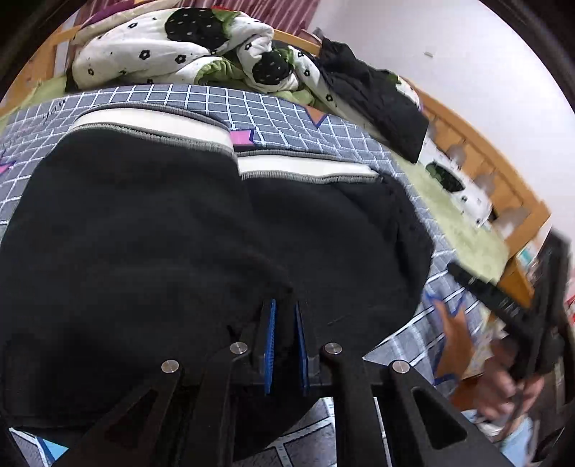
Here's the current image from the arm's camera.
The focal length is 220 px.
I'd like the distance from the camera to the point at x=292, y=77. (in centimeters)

54.9

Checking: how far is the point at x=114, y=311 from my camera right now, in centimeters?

9.1

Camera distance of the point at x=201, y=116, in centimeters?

17.8

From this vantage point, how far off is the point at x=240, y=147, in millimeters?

227

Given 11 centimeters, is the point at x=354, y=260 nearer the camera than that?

no

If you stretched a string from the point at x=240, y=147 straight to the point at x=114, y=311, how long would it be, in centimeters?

20.6

